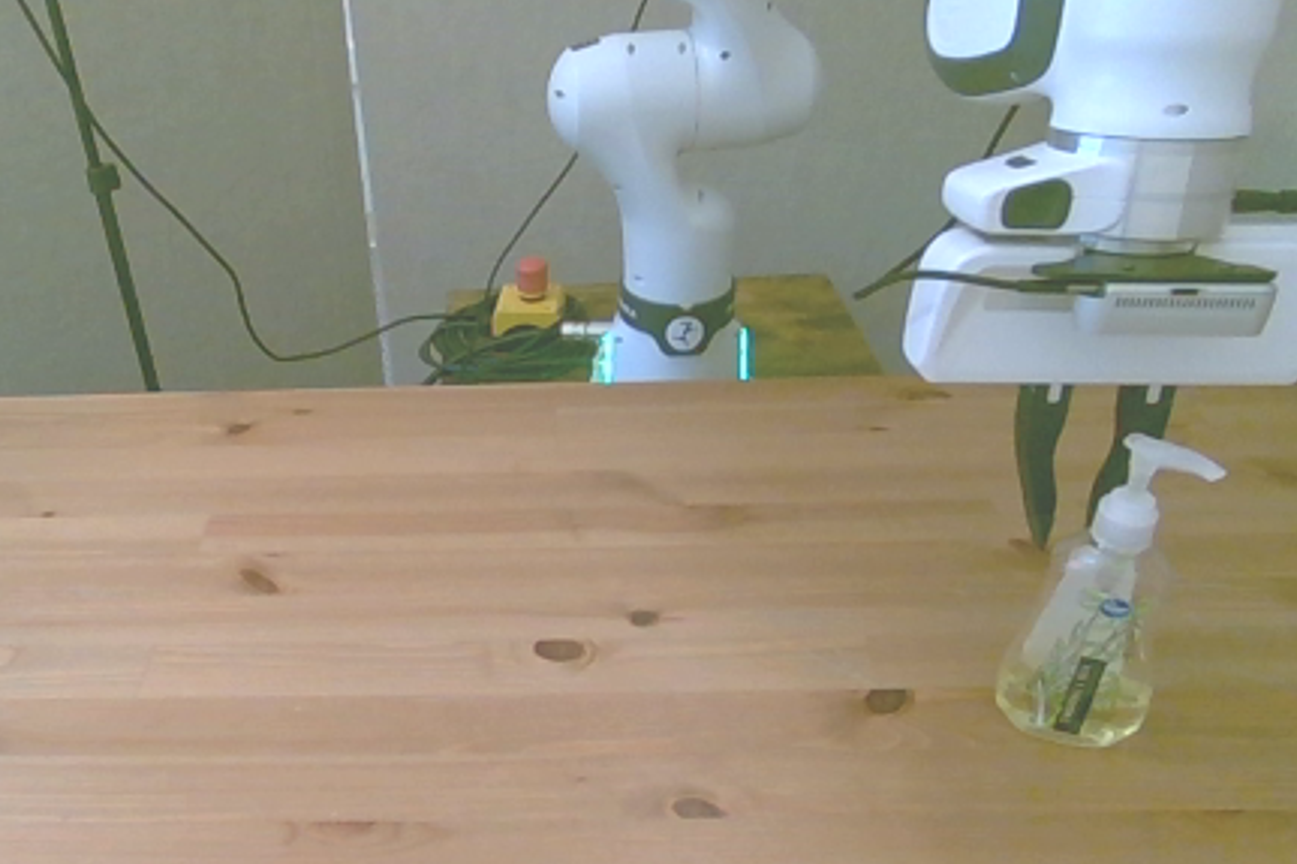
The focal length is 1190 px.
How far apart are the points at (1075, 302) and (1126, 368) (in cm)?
4.6
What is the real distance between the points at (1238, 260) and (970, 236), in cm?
13.0
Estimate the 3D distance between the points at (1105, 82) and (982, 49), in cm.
6.8
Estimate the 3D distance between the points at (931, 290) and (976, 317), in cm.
2.7
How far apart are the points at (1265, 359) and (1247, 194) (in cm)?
8.3
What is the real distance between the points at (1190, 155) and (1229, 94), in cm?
3.0
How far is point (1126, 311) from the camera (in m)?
0.589
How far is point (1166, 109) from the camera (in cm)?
53.2
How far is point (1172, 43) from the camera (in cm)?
52.2
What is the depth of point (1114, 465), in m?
0.640
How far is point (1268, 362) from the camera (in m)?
0.594
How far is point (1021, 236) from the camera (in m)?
0.570
